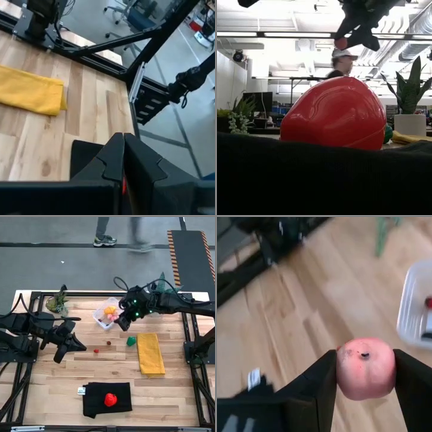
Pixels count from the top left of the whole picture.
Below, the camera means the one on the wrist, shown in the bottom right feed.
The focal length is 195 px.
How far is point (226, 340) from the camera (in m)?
0.518
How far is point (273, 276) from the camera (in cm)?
52.6
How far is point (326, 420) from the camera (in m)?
0.075
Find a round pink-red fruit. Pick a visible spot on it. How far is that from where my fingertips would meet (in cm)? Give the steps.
Where the fingertips would meet: pixel (367, 358), depth: about 10.9 cm
Round pink-red fruit: pixel (366, 366), depth: about 8.9 cm
Forward = object depth - fingertip depth = 8.9 - 10.9 = -2.0 cm
Right of the fingertips: about -0.2 cm
Down from the fingertips: about 0.0 cm
Total distance = sqrt(forward^2 + right^2 + down^2) = sqrt((-2.0)^2 + (-0.2)^2 + 0.0^2) = 2.0 cm
